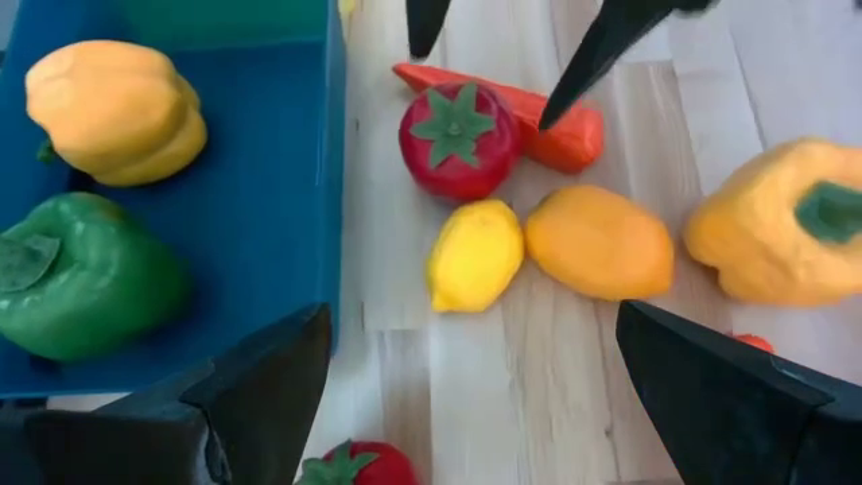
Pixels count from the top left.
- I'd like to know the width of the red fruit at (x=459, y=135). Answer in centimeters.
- 6.2 cm
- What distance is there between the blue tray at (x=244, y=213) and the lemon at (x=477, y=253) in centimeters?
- 16.0 cm
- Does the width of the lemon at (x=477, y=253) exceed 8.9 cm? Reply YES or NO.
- NO
